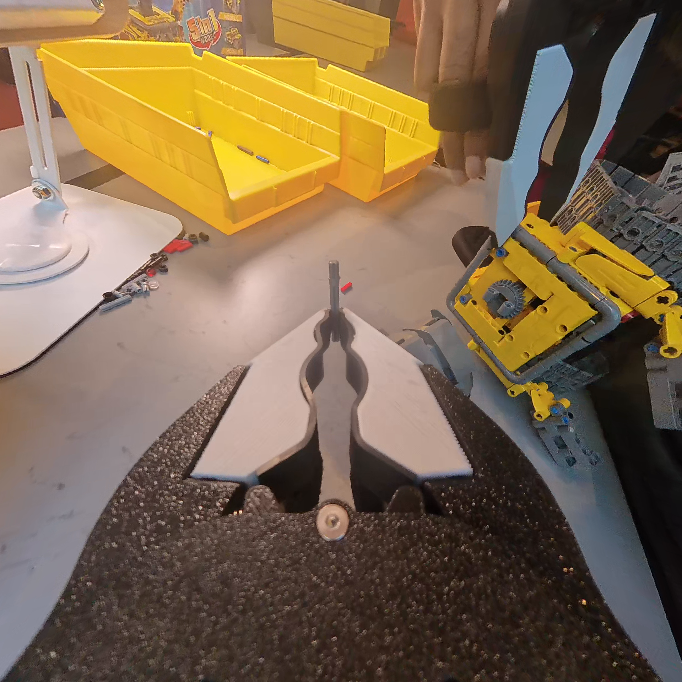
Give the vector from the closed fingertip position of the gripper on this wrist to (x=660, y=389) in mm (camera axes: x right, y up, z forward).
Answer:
(172, -41, 2)

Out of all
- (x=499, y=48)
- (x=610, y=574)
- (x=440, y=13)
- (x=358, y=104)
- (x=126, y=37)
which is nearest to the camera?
(x=499, y=48)

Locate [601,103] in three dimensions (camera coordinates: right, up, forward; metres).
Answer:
(0.133, 0.122, 0.147)

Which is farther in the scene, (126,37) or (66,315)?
(126,37)

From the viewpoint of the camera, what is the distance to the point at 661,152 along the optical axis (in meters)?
2.499

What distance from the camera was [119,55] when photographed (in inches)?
14.47

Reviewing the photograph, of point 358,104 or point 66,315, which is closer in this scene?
point 66,315

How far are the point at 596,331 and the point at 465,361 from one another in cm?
7.4

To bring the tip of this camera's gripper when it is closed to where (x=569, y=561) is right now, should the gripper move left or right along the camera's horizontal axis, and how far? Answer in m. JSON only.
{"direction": "right", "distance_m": 0.040}

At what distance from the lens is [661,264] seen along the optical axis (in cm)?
17.1

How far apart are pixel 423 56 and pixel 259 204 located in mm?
204

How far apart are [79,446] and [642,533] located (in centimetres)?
37.8

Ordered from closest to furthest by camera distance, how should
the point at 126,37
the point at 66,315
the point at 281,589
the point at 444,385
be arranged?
1. the point at 281,589
2. the point at 444,385
3. the point at 66,315
4. the point at 126,37

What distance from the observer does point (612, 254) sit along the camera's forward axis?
160 mm

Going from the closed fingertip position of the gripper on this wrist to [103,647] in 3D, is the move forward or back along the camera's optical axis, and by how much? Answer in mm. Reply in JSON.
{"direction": "back", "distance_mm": 114}

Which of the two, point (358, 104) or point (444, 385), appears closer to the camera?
point (444, 385)

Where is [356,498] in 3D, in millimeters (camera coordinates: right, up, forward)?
(10, -101, 184)

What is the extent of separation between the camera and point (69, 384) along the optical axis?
193mm

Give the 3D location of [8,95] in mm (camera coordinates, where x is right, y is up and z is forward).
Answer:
(-1636, 1208, 1409)

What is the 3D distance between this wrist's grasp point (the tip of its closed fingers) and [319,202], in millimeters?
324

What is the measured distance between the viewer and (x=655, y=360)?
15.5cm

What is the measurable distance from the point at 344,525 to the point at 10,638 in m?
0.186

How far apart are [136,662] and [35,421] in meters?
0.213

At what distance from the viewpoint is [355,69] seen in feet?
2.566

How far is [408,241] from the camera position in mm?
395

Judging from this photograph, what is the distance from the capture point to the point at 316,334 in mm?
113

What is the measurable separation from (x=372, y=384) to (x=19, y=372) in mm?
249
